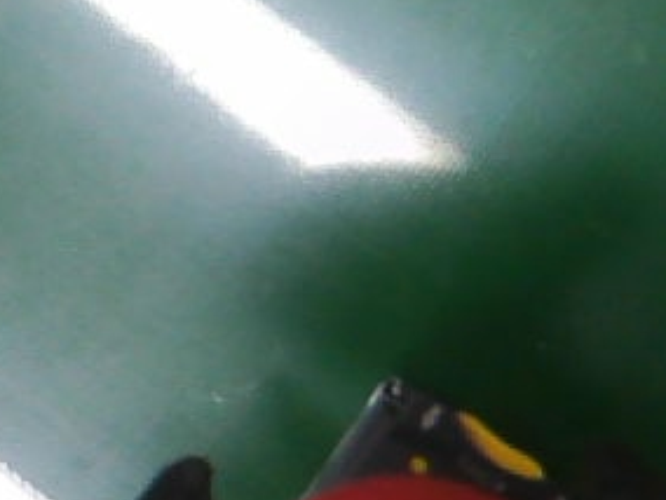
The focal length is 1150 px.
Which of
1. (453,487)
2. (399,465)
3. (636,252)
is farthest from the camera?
(636,252)

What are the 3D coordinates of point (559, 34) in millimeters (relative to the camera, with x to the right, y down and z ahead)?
(33, -31, 166)

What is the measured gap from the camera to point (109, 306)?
6.86 inches

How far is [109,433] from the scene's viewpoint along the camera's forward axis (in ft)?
0.57

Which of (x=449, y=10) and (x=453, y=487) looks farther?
(x=449, y=10)

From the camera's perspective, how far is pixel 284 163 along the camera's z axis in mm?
171

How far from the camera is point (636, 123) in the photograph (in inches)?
6.50

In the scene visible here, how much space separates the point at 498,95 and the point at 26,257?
0.243 ft

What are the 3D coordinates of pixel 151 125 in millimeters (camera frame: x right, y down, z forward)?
(-27, -19, 173)

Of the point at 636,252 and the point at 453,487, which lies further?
the point at 636,252

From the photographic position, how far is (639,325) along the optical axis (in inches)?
6.52

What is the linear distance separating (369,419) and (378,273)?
1.65 inches

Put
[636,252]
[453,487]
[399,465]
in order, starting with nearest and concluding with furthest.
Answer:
1. [453,487]
2. [399,465]
3. [636,252]

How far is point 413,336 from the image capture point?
17.0 centimetres

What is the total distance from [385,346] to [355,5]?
0.05 m

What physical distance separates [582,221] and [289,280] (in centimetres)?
4.4

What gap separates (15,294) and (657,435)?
0.10 metres

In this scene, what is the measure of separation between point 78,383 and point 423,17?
75mm

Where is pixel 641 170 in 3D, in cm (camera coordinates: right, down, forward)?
(4.5, -1.2, 16.5)

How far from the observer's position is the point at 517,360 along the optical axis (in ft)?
0.55

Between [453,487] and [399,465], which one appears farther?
[399,465]

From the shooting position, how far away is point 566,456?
0.17 m

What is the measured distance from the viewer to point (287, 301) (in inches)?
6.76
